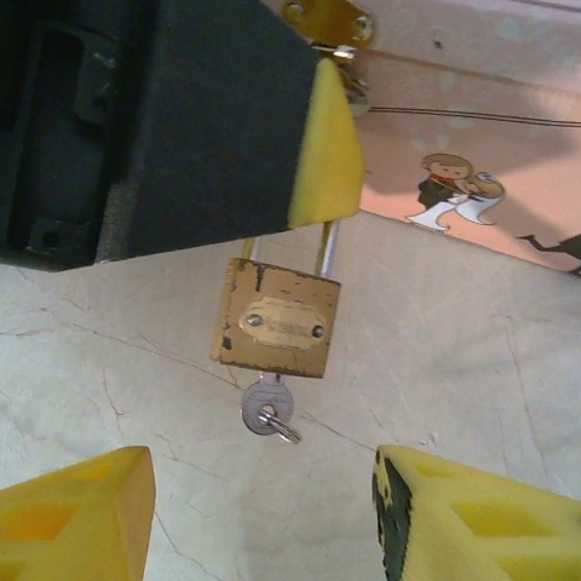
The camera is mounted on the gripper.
Up or down, in the image from the gripper's camera, to point the fingers at the padlock at column 277, row 309?
Answer:
Looks like up.
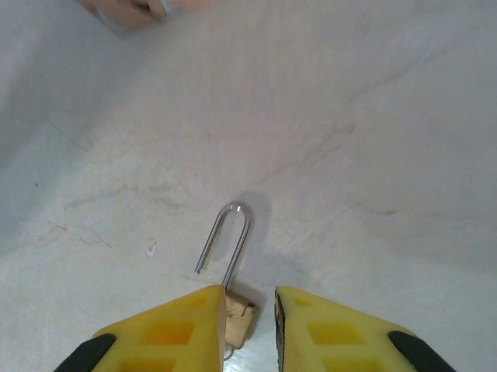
Up or down, in the image from the gripper's camera, to point the fingers at the padlock at column 241, row 309?
Answer:
Looks like down.
